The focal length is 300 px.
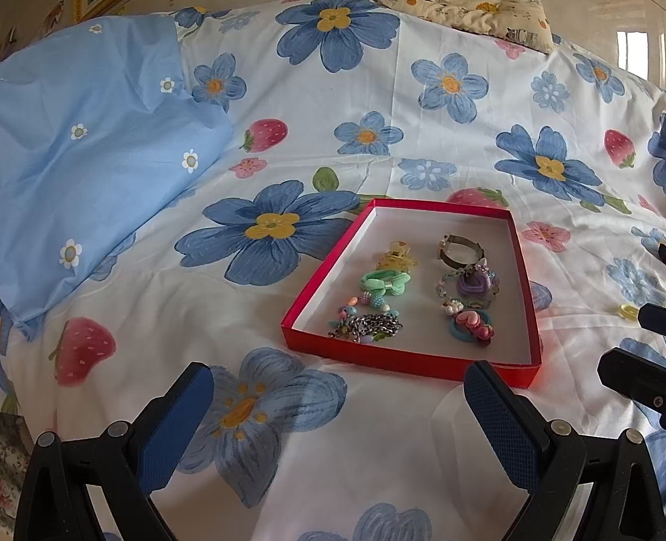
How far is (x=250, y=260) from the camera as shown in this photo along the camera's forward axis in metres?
0.387

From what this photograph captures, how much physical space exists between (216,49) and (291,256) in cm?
63.1

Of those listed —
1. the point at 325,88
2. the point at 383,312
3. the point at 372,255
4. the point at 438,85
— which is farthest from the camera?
the point at 325,88

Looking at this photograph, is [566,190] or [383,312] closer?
[383,312]

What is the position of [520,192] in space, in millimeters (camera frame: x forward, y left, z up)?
(469, -342, 143)

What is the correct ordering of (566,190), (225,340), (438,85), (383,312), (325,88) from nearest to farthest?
(225,340)
(383,312)
(566,190)
(438,85)
(325,88)

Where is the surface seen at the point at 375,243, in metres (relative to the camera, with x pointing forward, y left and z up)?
(0.400, -0.056, 0.035)

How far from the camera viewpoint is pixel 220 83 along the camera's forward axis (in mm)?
634

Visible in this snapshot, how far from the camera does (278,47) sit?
566 mm

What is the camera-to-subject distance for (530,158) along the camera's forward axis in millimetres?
559

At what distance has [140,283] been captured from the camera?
1.147ft

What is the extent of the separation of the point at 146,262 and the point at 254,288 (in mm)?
194

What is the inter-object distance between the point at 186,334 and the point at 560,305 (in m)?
0.386

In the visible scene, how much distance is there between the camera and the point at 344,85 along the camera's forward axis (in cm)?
58.9

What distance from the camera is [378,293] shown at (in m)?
0.307

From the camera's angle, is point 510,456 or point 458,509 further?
point 458,509

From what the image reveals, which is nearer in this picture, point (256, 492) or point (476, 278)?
point (256, 492)

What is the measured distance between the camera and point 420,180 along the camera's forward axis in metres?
0.543

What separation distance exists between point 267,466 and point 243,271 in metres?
0.248

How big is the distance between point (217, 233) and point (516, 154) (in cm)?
64.0

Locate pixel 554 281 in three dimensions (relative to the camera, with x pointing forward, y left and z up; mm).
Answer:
(293, -262, -12)

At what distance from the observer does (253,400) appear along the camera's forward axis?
7.92 inches

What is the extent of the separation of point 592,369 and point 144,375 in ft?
1.345
